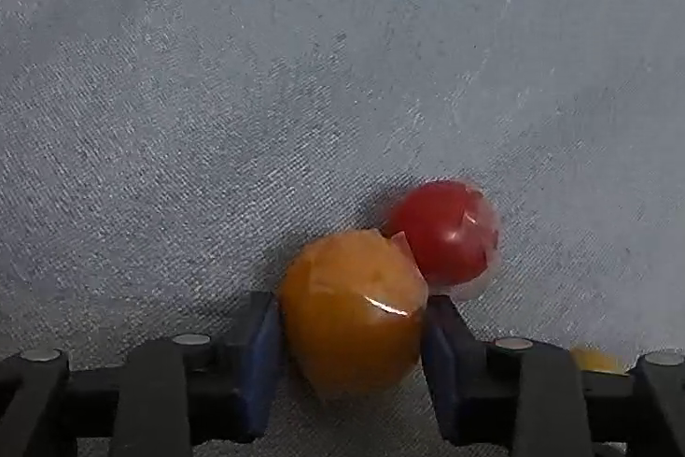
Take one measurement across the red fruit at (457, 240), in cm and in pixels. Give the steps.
Actual size ≈ 3.0 cm
Edges: (413, 189), (484, 271)
Size in the image = √((484 - 413)² + (271 - 189)²) = 108 px
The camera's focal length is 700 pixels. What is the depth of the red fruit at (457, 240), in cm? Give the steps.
Distance from the camera = focal length × actual size / size in the image = 700 × 3.0 / 108 = 19.4 cm
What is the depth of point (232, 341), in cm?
11.3
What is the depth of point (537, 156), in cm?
23.2
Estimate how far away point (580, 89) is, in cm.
25.8
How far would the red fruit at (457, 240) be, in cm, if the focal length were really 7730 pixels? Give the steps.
Distance from the camera = focal length × actual size / size in the image = 7730 × 3.0 / 108 = 214.7 cm
